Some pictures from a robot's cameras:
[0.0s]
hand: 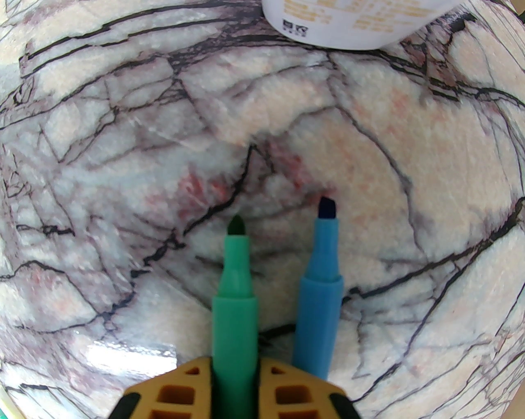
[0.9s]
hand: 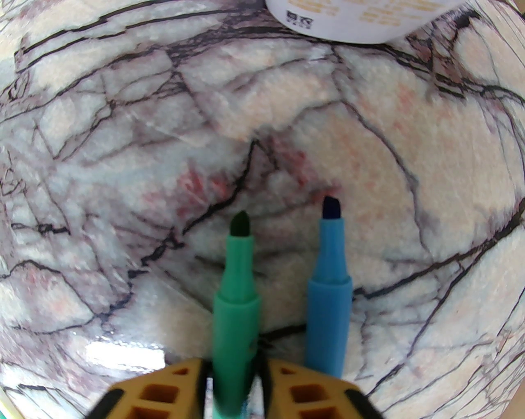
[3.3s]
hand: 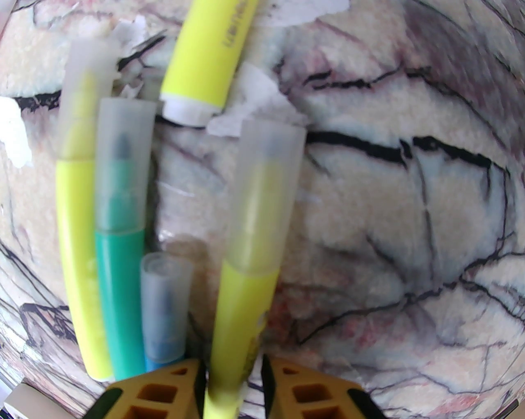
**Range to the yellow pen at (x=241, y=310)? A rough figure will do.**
7 centimetres

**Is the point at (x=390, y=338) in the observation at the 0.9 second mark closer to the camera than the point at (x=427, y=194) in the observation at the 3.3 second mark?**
nope

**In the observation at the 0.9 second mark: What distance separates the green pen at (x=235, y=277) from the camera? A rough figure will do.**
8 centimetres

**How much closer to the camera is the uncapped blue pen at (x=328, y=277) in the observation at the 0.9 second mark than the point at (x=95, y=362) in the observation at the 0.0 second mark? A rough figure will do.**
2 centimetres

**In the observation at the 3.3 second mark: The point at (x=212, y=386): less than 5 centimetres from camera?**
nope

